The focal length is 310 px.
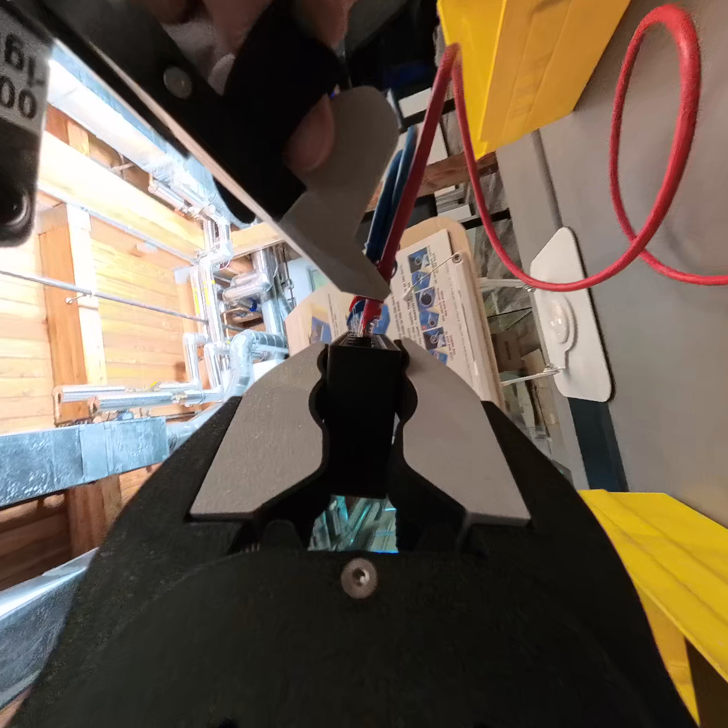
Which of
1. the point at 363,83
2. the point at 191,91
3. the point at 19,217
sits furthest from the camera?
the point at 363,83

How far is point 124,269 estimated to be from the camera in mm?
2833

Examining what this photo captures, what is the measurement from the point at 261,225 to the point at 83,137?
4.541 ft

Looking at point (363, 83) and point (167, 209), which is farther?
point (167, 209)

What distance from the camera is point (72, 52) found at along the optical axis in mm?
80

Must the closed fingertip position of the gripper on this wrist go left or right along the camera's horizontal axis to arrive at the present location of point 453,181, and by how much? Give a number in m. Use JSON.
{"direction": "right", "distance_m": 0.818}

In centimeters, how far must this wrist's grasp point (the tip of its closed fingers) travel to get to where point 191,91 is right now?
10.0

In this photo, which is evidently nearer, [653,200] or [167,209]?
[653,200]

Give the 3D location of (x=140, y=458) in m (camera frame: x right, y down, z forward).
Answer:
(-1.428, 0.605, 1.955)

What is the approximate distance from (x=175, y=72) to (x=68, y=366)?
284.1cm

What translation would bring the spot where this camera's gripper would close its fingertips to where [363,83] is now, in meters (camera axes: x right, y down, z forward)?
(-0.003, -1.920, 1.957)

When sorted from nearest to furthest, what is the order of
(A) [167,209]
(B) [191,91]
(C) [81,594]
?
(C) [81,594]
(B) [191,91]
(A) [167,209]

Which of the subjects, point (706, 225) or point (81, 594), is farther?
point (706, 225)

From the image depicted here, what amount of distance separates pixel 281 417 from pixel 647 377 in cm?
36.4

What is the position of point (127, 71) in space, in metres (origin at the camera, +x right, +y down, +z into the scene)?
(-0.057, -0.070, 0.073)

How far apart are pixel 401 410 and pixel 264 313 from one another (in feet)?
12.903

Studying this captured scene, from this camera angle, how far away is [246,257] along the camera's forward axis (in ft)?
12.862

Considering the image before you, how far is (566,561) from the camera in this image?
0.182ft

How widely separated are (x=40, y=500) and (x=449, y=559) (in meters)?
2.906

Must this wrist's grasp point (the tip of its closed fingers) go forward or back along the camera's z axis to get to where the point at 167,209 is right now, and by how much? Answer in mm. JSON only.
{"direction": "forward", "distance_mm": 2585}

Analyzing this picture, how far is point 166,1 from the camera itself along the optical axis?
3.57 inches

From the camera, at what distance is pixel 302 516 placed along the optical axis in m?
0.072

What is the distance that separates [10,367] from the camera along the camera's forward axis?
6.307ft

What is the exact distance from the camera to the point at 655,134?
23.4cm

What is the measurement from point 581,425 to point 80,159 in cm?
310.9

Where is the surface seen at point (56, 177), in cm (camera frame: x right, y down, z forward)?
(-196.9, -119.6, 195.7)

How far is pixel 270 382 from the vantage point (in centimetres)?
9.9
